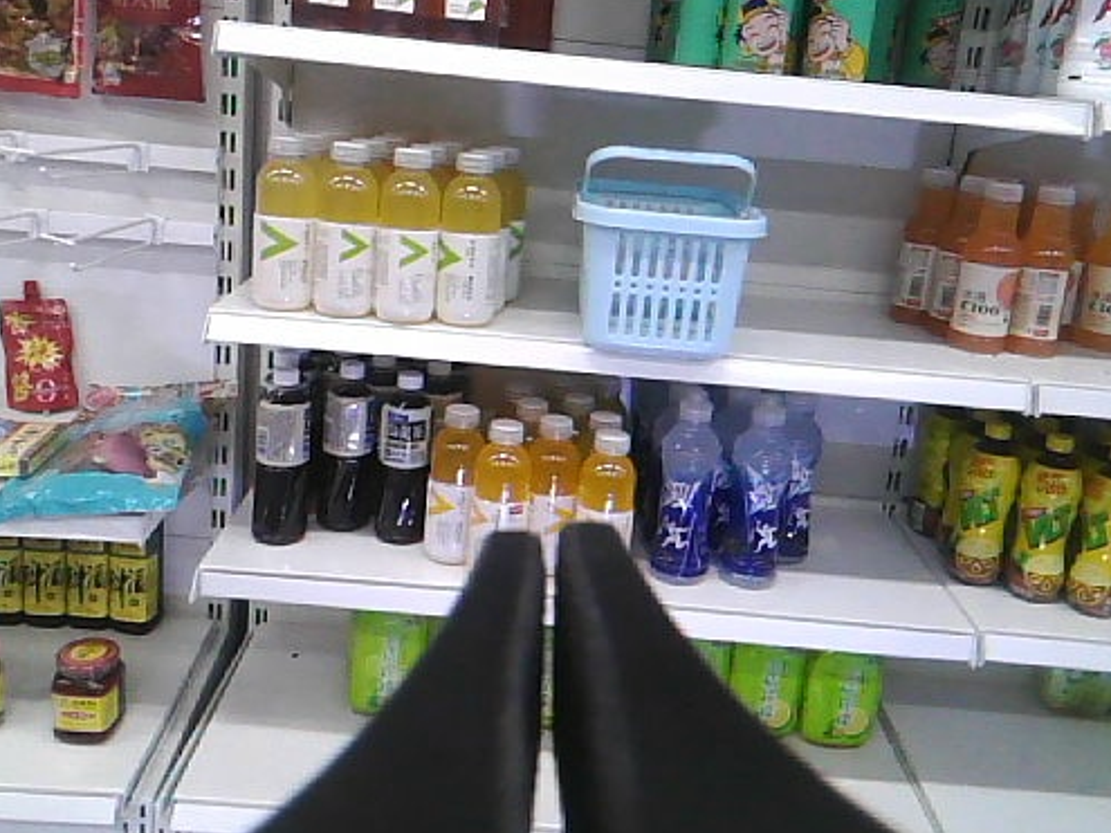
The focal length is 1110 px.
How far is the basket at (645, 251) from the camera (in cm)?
110.3
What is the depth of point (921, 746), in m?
1.44
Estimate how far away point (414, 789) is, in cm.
7.6
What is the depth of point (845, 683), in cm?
140.1
